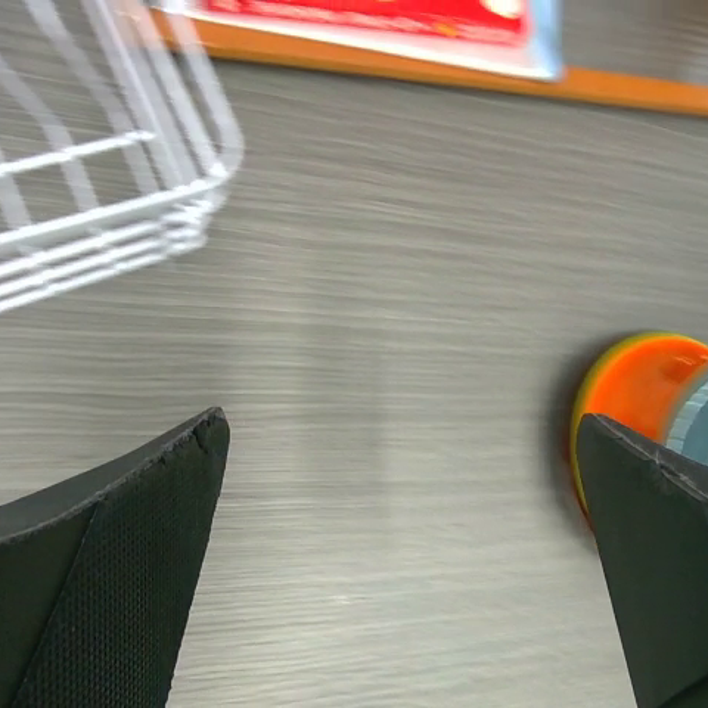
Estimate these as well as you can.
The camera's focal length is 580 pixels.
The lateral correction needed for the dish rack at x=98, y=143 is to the left.
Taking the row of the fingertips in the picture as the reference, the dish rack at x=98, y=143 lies above it.
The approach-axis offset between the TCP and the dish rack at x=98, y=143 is 20 centimeters.
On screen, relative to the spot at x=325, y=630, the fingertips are higher.
